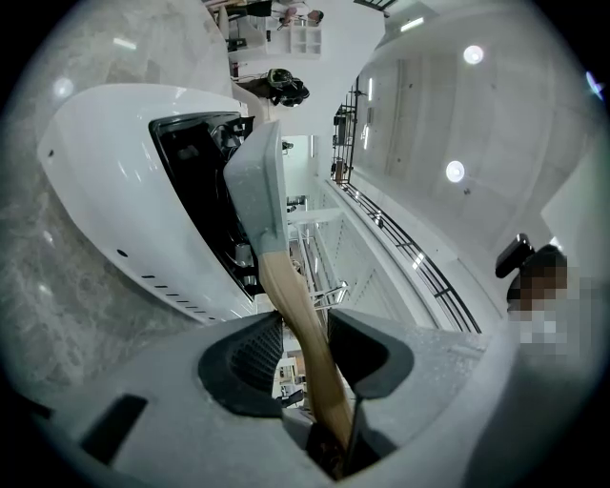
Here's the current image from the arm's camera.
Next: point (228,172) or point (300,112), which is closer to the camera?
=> point (228,172)
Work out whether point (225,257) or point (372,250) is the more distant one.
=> point (372,250)
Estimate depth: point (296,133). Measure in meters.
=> 3.14
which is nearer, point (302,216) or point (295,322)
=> point (295,322)
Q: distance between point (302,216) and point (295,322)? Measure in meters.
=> 3.22
